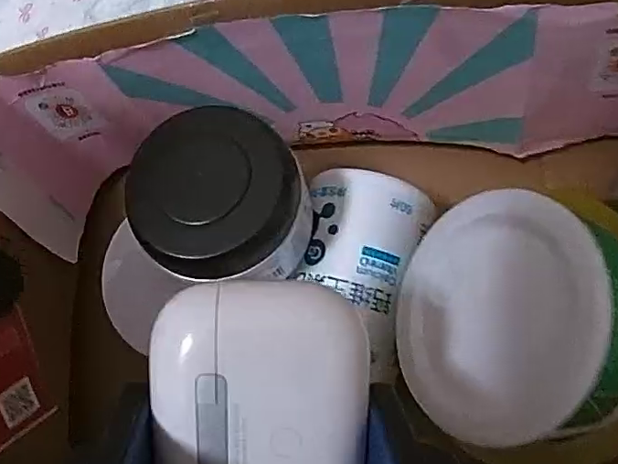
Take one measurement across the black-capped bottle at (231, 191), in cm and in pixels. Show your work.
Physical size ≈ 5.5 cm
Opposite edges: (124, 200), (306, 185)
Size in the image = √((306 - 124)² + (200 - 185)²) = 183 px
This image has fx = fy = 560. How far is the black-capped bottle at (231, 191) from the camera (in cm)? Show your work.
Depth = focal length × physical size / size in the image = 560 × 5.5 / 183 = 16.8 cm
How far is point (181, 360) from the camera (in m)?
0.11
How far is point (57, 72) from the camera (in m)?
0.20
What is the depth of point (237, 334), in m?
0.11
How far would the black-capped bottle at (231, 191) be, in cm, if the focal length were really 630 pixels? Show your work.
Depth = focal length × physical size / size in the image = 630 × 5.5 / 183 = 18.9 cm
